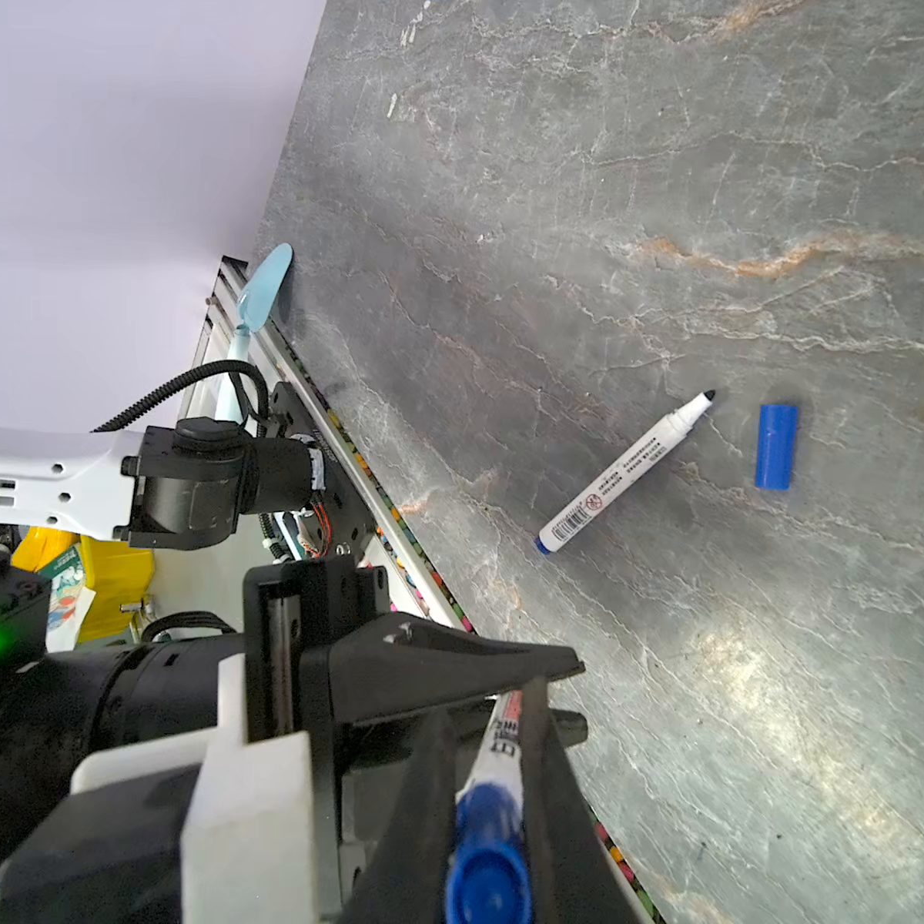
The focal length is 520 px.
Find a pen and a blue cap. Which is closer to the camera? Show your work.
Pen: at (678, 421), depth ≈ 24.7 cm
Blue cap: at (781, 415), depth ≈ 21.9 cm
Compare the depths: 21.9 < 24.7
Answer: blue cap
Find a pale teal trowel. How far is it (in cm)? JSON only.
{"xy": [257, 299], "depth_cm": 52.2}
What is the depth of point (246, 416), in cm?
52.3
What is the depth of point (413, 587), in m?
0.40
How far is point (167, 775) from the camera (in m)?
0.10
